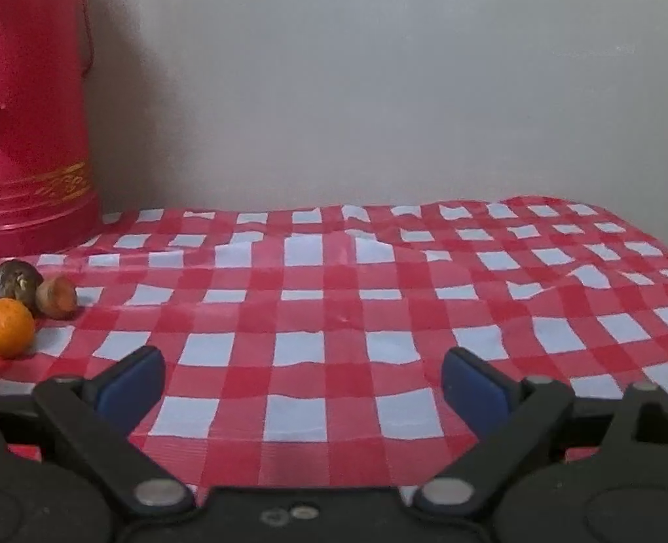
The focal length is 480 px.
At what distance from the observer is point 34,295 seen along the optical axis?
30.2 cm

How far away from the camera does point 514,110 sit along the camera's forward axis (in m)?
0.519

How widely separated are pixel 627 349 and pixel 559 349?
50 mm

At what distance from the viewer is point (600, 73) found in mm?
503

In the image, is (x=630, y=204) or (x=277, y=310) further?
(x=630, y=204)

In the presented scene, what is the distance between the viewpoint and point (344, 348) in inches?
11.46

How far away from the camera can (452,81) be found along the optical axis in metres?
0.503

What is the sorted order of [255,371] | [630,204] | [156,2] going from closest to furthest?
[255,371] → [156,2] → [630,204]

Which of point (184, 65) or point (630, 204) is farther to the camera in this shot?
point (630, 204)

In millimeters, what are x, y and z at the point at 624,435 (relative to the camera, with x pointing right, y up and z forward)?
(49, -28, 69)

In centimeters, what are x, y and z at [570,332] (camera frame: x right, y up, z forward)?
(15.9, -4.3, 29.9)

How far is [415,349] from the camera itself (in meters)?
0.290

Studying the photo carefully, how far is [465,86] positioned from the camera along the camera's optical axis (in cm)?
50.6

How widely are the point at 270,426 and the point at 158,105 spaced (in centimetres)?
40.3

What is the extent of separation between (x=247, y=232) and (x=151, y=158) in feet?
0.530

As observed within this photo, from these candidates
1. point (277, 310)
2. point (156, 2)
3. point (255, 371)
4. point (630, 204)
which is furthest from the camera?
point (630, 204)

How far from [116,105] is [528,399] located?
1.753ft

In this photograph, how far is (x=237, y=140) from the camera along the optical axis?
51.6 centimetres

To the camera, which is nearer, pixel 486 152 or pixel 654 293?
pixel 654 293

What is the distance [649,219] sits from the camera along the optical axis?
58.4 centimetres

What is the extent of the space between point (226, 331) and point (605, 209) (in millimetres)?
519

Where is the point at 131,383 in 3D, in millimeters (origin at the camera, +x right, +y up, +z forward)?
(-50, -29, 113)
